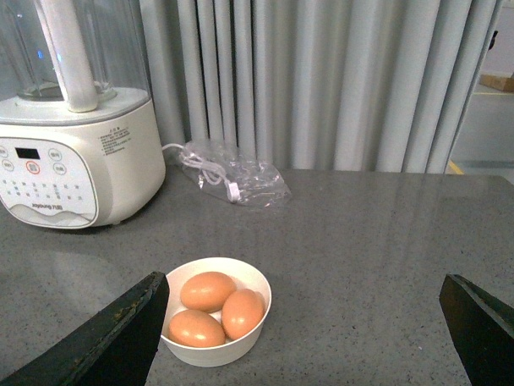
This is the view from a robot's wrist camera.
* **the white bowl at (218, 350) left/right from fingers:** left: 5 cm
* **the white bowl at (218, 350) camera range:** 29 cm
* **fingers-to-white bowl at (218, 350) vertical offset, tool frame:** down: 18 cm
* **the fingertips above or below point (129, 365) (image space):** above
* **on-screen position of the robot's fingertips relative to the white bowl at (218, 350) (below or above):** above
